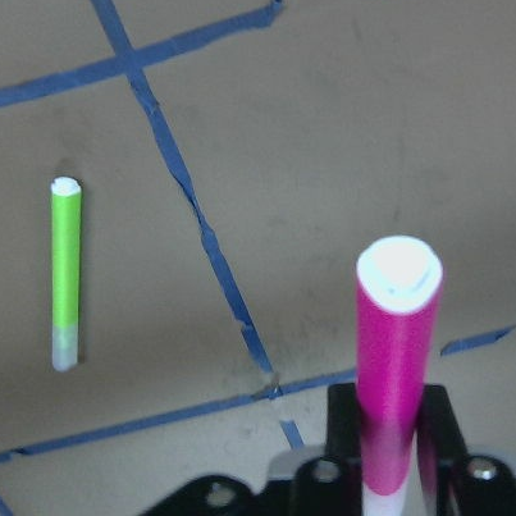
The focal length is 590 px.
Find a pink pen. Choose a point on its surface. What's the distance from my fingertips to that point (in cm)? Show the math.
Where the fingertips would meet: at (387, 427), depth ≈ 16.0 cm
Pink pen: at (398, 269), depth ≈ 11.0 cm
Forward = object depth - fingertip depth = 11.0 - 16.0 = -5.0 cm
Right of the fingertips ≈ -0.1 cm
Down from the fingertips ≈ -4.8 cm
Total distance = √(forward² + right² + down²) = √((-5.0)² + (-0.1)² + (-4.8)²) = 6.9 cm
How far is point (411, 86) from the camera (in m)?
0.324
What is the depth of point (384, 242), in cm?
11.3
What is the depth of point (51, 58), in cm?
31.1
